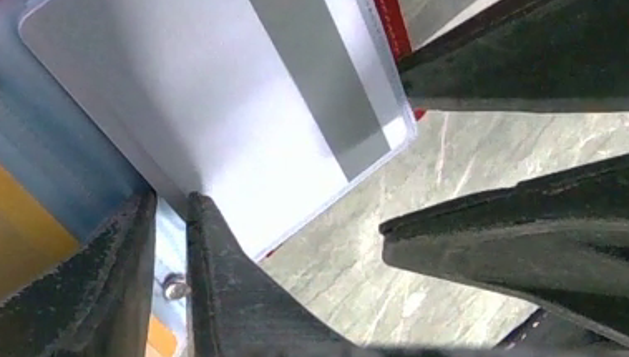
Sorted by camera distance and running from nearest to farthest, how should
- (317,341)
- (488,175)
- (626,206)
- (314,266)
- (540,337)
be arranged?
(317,341) → (626,206) → (314,266) → (488,175) → (540,337)

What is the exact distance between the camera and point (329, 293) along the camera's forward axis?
0.708ft

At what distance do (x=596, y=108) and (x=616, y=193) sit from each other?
57 millimetres

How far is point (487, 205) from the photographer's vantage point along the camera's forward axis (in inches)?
5.27

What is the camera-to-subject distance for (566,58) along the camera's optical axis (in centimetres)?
15.5

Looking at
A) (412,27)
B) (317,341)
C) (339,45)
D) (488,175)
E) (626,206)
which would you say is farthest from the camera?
(488,175)

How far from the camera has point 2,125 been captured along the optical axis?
0.114 meters

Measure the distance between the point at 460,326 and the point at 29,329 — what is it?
22.9 centimetres

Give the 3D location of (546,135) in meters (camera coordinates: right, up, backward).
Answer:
(0.074, 0.015, -0.249)

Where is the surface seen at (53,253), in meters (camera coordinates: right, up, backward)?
(-0.047, -0.014, -0.124)

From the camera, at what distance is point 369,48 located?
151mm

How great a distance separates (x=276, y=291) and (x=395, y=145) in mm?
87

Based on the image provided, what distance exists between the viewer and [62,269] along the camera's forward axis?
96 mm

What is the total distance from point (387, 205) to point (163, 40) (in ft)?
0.348

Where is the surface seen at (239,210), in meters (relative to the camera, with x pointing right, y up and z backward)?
(-0.017, -0.007, -0.158)

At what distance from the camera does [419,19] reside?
0.584ft

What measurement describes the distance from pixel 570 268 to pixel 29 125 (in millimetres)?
99

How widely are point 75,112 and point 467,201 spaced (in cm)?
7.3

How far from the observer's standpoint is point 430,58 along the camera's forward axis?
16.0cm

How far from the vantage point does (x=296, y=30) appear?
0.137 meters

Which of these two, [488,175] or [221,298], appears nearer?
[221,298]

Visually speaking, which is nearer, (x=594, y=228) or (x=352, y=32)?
(x=594, y=228)
